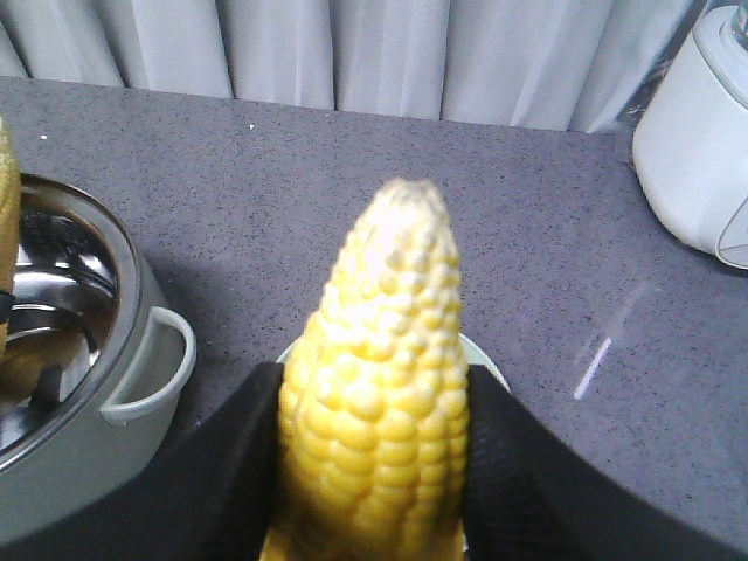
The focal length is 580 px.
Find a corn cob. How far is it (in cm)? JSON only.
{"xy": [372, 417], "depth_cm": 9.5}
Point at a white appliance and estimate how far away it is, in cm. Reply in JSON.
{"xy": [692, 131], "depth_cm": 52.7}
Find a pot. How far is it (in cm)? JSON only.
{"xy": [91, 320], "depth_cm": 45.0}
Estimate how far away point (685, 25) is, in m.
0.587
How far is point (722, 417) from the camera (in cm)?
47.3
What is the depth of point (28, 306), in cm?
46.3
